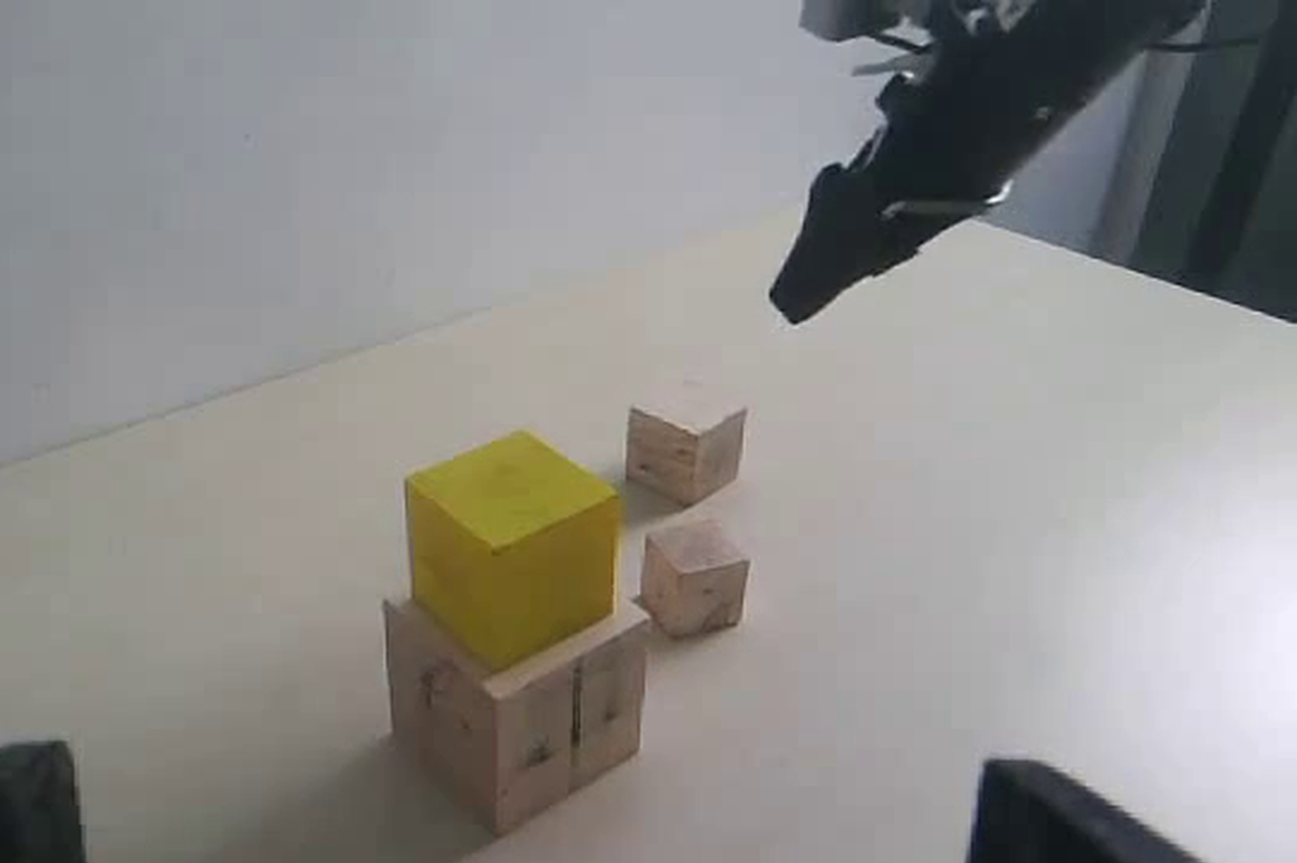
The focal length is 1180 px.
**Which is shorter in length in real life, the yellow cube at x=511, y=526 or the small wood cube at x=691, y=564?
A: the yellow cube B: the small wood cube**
B

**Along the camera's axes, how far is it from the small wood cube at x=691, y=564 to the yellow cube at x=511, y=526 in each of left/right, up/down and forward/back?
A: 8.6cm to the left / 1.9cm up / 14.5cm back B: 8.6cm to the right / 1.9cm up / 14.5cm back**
A

